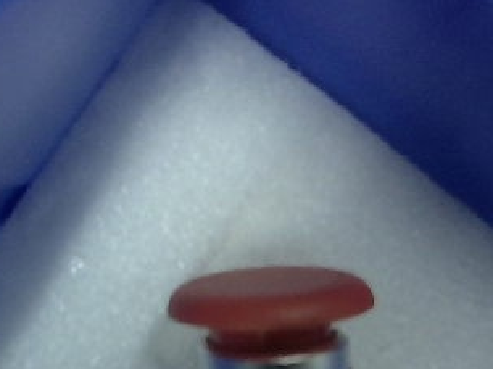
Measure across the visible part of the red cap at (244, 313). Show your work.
Actual size ≈ 3.4 cm
Endpoints: (169, 313), (361, 313)
Apparent size = 361 − 169 = 192 px
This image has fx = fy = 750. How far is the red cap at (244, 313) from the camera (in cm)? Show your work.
Distance = focal length × actual size ÷ apparent size = 750 × 3.4 ÷ 192 = 13.3 cm
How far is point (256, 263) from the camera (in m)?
0.160
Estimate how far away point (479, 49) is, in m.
0.128
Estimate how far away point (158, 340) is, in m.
0.161
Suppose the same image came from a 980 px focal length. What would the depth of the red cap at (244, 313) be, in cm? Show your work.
Distance = focal length × actual size ÷ apparent size = 980 × 3.4 ÷ 192 = 17.4 cm
